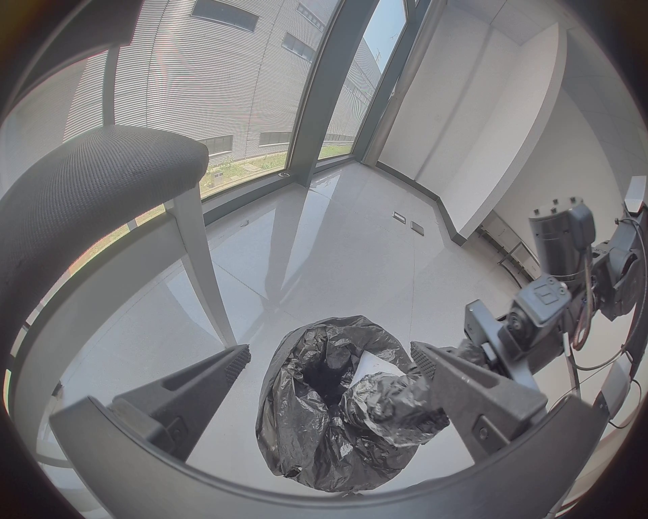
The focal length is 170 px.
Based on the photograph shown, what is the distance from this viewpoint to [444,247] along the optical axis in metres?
1.23

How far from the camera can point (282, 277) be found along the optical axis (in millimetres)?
586

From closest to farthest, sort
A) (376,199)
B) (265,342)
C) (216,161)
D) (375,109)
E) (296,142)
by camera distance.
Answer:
1. (265,342)
2. (216,161)
3. (296,142)
4. (376,199)
5. (375,109)

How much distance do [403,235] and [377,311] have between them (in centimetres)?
68.7

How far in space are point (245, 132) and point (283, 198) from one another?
0.40m

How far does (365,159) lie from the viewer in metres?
2.11

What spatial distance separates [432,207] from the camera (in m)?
1.94

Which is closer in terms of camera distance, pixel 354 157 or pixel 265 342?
pixel 265 342

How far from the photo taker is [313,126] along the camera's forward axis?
0.85 meters

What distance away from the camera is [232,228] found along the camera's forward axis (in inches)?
25.94

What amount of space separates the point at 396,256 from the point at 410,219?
0.64 metres

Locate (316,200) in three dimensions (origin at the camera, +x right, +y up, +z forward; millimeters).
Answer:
(-43, 362, 1029)

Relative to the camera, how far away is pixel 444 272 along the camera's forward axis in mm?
971

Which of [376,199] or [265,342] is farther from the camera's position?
[376,199]

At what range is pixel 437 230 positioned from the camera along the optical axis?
143.6cm

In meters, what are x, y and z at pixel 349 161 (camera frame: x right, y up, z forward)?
(0.329, 1.249, 2.026)

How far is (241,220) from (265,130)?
47.2 centimetres

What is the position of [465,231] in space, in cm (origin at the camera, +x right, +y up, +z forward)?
(129.7, 26.7, 131.9)

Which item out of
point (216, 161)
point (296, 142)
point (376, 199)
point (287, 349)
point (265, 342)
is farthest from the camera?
point (376, 199)

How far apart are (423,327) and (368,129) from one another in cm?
230.4

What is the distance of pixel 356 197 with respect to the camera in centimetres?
126.0

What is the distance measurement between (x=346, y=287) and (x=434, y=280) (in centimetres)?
57.7

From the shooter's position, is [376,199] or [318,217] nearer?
[318,217]
